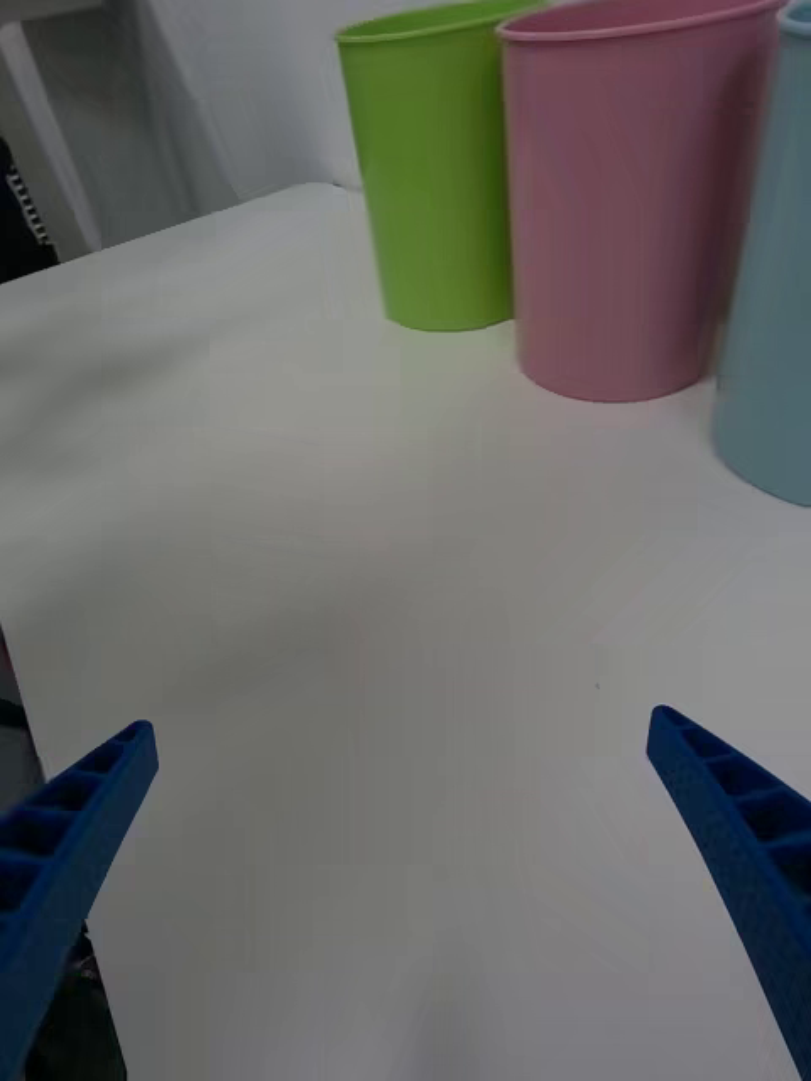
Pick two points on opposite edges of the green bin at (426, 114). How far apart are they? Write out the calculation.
Actual span ~ 26.1 cm
Opposite edges: (430, 9), (482, 324)
Span in pixels = sqrt((482 - 430)**2 + (324 - 9)**2) = 319 px
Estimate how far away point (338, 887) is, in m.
0.261
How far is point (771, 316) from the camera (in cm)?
33.6
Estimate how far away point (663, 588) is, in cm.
34.9
